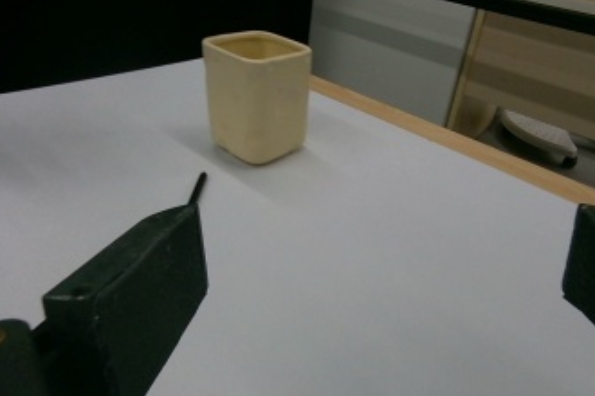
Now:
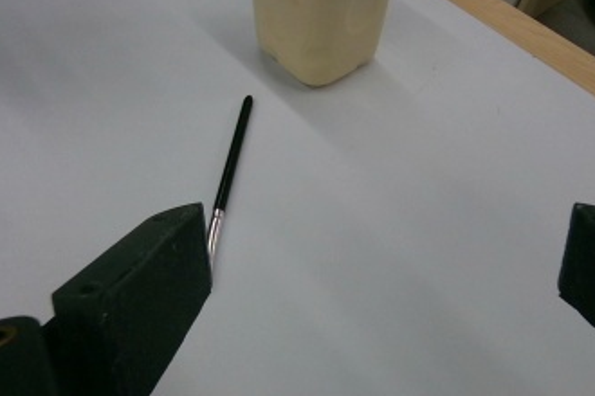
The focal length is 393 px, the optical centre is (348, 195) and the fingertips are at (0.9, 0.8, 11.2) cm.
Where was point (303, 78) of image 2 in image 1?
[247, 157]
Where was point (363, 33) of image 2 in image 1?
[289, 117]
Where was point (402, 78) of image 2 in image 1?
[328, 158]
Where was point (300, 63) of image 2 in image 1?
[243, 146]
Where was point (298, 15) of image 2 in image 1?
[240, 108]
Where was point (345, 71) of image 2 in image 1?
[280, 152]
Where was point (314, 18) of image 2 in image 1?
[251, 108]
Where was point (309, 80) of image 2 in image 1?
[251, 159]
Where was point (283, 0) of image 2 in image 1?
[229, 100]
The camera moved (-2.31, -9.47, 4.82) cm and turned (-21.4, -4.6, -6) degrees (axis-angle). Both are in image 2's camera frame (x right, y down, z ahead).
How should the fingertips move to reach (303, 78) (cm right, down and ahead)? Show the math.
Match in image 1: (247, 157)
Lens distortion: small
Without the rotation = (247, 157) rotated by (21.4, 4.6, 6) degrees = (284, -13)
Disparity in y = -13 − 78 = -91 px
Pixels from centre = -13 − 195 = -208 px
Depth = (focal length × move down − pixels from centre × move ahead) / disparity = (393 × (-9.47) − (-208) × 4.82) / (-91) = (-3721.71 − (-1002.56)) / (-91) = -2719.15 / (-91) = 29.9 cm
Right of the camera = (x − centre x) × depth / focal length = (303 − 348) × 29.9 / 393 = -3.4 cm
Down from the camera = (y − centre y) × depth / focal length = (78 − 195) × 29.9 / 393 = -8.9 cm
Offset = (right, down, depth) − fingertips = (-3.4, -8.9, 29.9) − (0.9, 0.8, 11.2) = (-4.3, -9.7, 18.7) cm
Would the fingertips close on that exact spot? no
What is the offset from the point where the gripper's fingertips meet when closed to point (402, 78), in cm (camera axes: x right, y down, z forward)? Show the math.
Match in image 1: (328, 158)
Lens distortion: small
Without the rotation = (328, 158) rotated by (21.4, 4.6, 6) degrees = (372, -4)
Disparity in y = -4 − 78 = -82 px
Pixels from centre = -4 − 195 = -199 px
Depth = (focal length × move down − pixels from centre × move ahead) / disparity = (393 × (-9.47) − (-199) × 4.82) / (-82) = (-3721.71 − (-959.18)) / (-82) = -2762.53 / (-82) = 33.7 cm
Right of the camera = (x − centre x) × depth / focal length = (402 − 348) × 33.7 / 393 = 4.6 cm
Down from the camera = (y − centre y) × depth / focal length = (78 − 195) × 33.7 / 393 = -10.0 cm
Offset = (right, down, depth) − fingertips = (4.6, -10.0, 33.7) − (0.9, 0.8, 11.2) = (3.7, -10.8, 22.5) cm
Would the fingertips close on that exact spot? no
